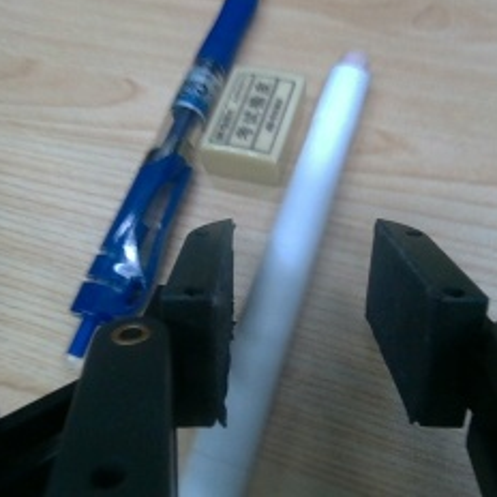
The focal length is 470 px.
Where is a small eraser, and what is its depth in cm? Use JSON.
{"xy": [253, 112], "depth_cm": 13.0}
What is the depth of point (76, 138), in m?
0.147
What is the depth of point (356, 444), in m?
0.102
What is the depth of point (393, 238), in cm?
8.7
